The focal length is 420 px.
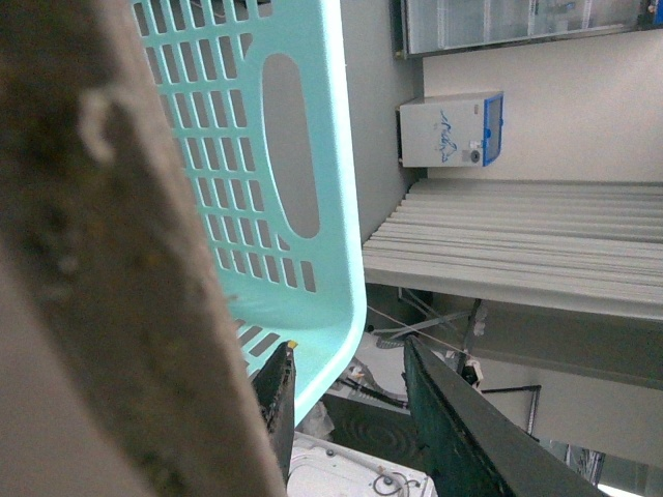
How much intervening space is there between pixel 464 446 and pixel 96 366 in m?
0.06

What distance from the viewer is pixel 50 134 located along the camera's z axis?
46 millimetres

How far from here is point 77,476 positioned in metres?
0.05

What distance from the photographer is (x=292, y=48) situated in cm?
21.4

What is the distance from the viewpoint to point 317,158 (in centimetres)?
23.2

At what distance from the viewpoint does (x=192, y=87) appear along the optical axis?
0.26m

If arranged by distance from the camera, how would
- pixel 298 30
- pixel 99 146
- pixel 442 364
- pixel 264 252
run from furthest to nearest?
1. pixel 264 252
2. pixel 298 30
3. pixel 442 364
4. pixel 99 146

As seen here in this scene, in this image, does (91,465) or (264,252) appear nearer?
(91,465)

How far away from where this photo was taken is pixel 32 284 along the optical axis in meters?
0.05

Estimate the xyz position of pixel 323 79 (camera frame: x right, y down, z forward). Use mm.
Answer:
(-2, -80, 210)

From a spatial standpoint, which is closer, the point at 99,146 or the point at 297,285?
the point at 99,146

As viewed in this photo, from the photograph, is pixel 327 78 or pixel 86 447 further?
pixel 327 78

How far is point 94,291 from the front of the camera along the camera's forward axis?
0.159 ft

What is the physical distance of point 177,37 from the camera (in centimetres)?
24.7

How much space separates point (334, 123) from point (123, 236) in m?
0.18

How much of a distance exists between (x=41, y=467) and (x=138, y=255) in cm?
2.6

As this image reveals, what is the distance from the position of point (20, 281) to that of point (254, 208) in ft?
0.78

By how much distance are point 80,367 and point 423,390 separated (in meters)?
0.06

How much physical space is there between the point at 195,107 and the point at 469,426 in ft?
0.81

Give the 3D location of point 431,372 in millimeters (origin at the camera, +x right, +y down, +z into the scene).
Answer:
(21, 26, 83)

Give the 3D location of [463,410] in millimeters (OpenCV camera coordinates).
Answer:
(23, 29, 71)

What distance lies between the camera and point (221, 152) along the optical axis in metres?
0.27

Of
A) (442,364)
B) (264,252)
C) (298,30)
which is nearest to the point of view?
(442,364)
